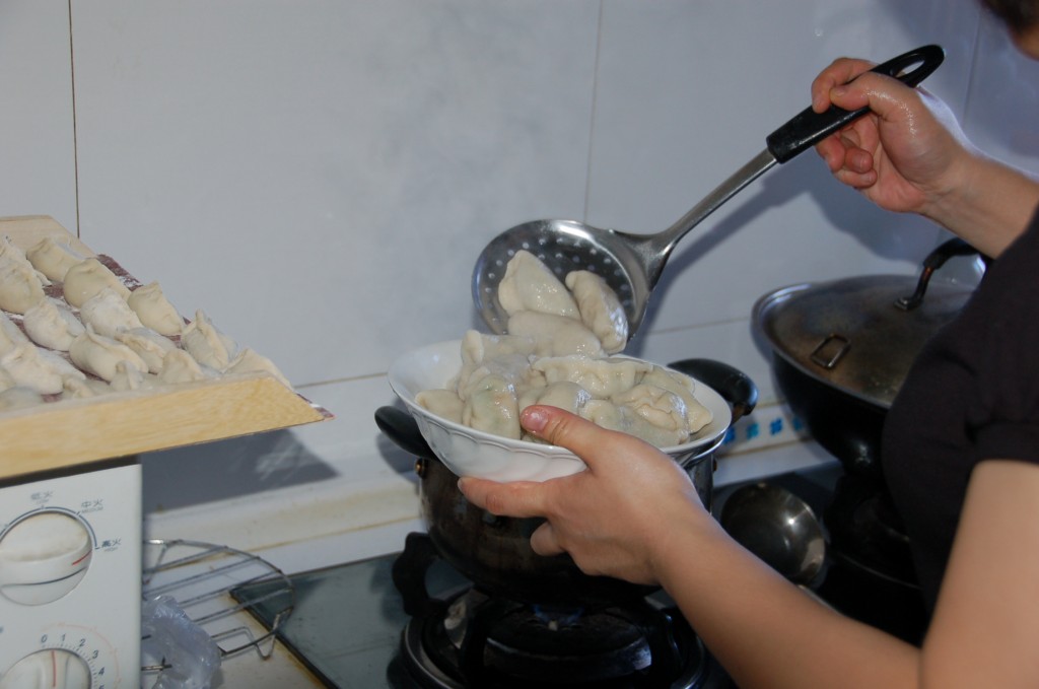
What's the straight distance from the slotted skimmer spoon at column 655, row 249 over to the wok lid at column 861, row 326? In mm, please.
roughly 200 mm
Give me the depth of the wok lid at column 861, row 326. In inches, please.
roughly 51.1 in
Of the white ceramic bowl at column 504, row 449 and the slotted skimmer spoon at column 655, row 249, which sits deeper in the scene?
the slotted skimmer spoon
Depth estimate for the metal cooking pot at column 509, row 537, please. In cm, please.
roughly 107.4 cm
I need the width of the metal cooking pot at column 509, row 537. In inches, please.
roughly 9.1 in
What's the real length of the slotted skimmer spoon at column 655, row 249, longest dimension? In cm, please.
roughly 39.1 cm
